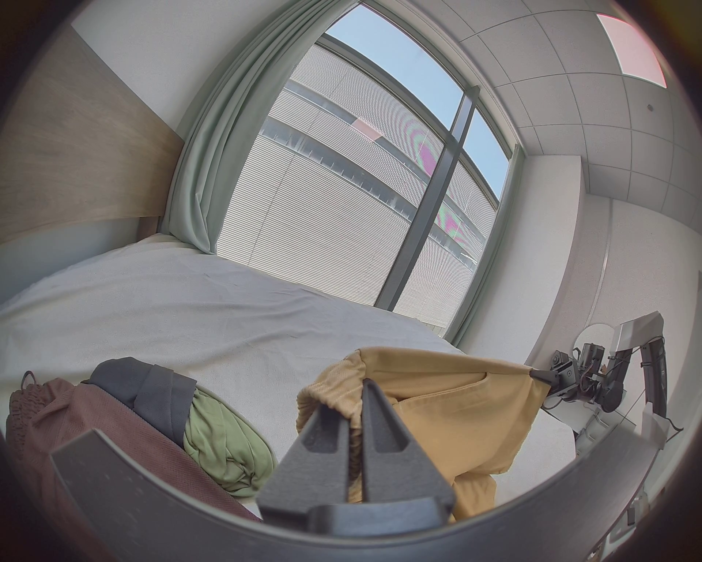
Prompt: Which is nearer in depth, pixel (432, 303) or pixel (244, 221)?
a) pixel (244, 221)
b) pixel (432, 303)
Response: a

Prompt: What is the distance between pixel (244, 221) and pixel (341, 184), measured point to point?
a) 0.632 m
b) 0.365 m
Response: a

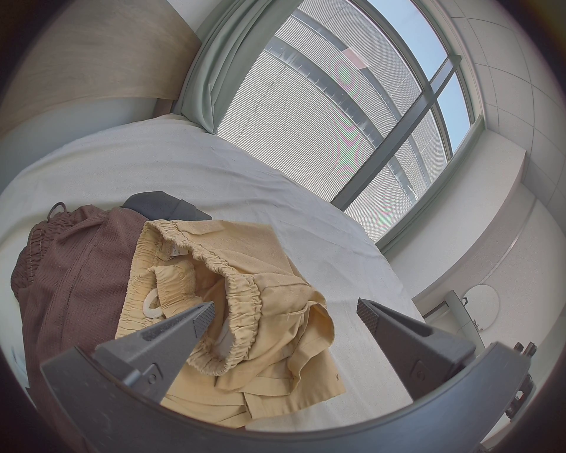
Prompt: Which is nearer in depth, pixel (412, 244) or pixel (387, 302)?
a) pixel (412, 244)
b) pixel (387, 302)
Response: b

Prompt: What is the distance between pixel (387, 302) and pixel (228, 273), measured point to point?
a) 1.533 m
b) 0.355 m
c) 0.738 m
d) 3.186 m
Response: c

